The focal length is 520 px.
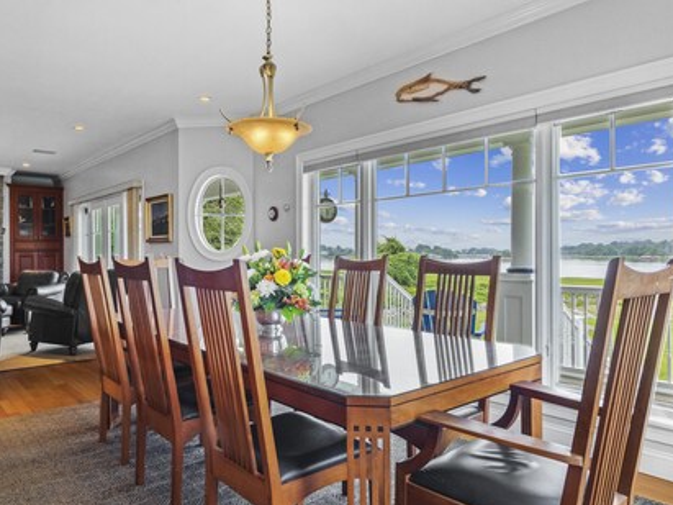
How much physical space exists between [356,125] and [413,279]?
4.46ft

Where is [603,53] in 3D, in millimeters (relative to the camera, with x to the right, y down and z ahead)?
(1426, -1073, 2994)

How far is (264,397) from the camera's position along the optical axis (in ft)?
5.07

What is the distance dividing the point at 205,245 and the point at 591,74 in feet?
12.8

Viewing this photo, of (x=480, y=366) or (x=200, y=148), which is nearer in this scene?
(x=480, y=366)

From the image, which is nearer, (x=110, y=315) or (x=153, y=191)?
(x=110, y=315)

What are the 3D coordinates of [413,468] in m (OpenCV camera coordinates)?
(0.22, 0.64, 1.58)

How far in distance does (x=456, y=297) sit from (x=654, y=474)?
1356 mm

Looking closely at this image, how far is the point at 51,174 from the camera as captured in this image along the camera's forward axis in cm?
909

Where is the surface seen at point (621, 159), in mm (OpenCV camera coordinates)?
(1568, -512, 3084)

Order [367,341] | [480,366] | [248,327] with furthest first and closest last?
[367,341], [480,366], [248,327]

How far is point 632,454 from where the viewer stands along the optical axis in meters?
1.47

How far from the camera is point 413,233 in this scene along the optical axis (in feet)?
13.6

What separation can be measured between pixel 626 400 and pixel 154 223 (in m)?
5.53

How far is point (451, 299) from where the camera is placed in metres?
2.67

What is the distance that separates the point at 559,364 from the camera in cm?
330

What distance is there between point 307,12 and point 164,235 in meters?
3.43

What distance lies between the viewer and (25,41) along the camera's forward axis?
11.3ft

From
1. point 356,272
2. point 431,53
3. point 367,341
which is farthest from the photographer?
point 431,53

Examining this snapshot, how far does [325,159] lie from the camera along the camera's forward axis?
4627mm

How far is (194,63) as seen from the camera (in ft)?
13.0

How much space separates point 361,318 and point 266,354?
1.16 meters
